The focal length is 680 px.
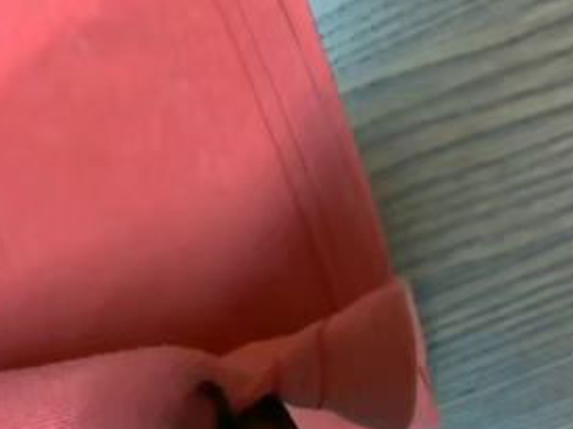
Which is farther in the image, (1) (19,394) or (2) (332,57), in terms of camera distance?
(1) (19,394)

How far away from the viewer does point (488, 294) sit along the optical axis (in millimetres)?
233

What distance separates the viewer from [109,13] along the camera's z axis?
218 millimetres

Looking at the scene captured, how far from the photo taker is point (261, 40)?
0.219 metres

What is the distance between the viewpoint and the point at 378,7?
0.713 ft

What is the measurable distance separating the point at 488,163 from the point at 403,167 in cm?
2.7

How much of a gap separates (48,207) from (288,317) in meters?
0.092

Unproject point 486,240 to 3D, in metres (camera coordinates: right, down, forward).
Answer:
(0.065, 0.008, 0.230)

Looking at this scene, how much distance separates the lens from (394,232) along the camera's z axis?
0.755 ft

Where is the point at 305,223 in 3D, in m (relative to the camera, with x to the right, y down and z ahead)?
(0.006, 0.003, 0.230)

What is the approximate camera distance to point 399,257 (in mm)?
232

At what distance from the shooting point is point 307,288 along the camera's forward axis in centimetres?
23.3

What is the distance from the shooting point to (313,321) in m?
0.235

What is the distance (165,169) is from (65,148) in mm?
36

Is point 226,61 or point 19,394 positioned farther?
point 19,394

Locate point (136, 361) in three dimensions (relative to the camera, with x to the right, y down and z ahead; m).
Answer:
(-0.053, 0.052, 0.238)

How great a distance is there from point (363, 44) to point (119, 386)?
0.145 metres

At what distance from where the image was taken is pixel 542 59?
21.9 cm

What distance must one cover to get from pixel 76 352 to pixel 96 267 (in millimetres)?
33

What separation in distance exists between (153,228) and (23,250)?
48 mm

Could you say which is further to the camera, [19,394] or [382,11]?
[19,394]
